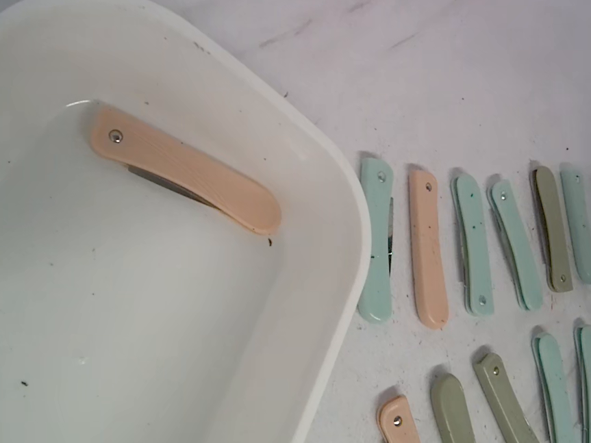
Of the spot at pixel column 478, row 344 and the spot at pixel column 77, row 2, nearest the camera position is the spot at pixel column 77, row 2.
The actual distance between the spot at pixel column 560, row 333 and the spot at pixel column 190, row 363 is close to 30.8 centimetres.
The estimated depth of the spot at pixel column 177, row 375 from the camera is 22.4 centimetres.
